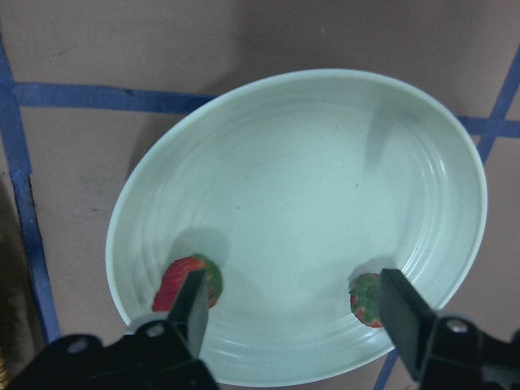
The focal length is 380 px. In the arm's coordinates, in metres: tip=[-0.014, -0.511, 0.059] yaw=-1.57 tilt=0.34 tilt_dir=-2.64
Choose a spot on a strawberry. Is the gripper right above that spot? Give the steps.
Strawberry: at (363, 292)
Going straight down, the gripper lands at: (273, 221)
Error right in the picture ~ 0.050 m
Error up in the picture ~ -0.048 m
Picture right, in the arm's axes = (cos(yaw), sin(yaw)) = (cos(-1.57), sin(-1.57)) = (0.001, -1.000)
Picture up, in the arm's axes = (-sin(yaw), cos(yaw)) = (1.000, 0.001)
Move = error right * picture right + error up * picture up = 0.050 * (0.001, -1.000) + (-0.048) * (1.000, 0.001) = (-0.048, -0.050) m
Target = tip + move = (-0.014, -0.511) + (-0.048, -0.050) = (-0.062, -0.561) m
Distance to move = sqrt((-0.048)**2 + (-0.050)**2) = 0.069 m
Lined up (within 0.02 m)? 0.069 >= 0.02, so no
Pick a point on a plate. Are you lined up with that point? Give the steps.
Plate: at (309, 180)
Going straight down, the gripper lands at: (273, 221)
Error right in the picture ~ 0.019 m
Error up in the picture ~ 0.022 m
Picture right, in the arm's axes = (cos(yaw), sin(yaw)) = (cos(-1.57), sin(-1.57)) = (0.001, -1.000)
Picture up, in the arm's axes = (-sin(yaw), cos(yaw)) = (1.000, 0.001)
Move = error right * picture right + error up * picture up = 0.019 * (0.001, -1.000) + 0.022 * (1.000, 0.001) = (0.022, -0.019) m
Target = tip + move = (-0.014, -0.511) + (0.022, -0.019) = (0.008, -0.530) m
Distance to move = sqrt(0.022**2 + (-0.019)**2) = 0.029 m
Lined up (within 0.02 m)? 0.029 >= 0.02, so no
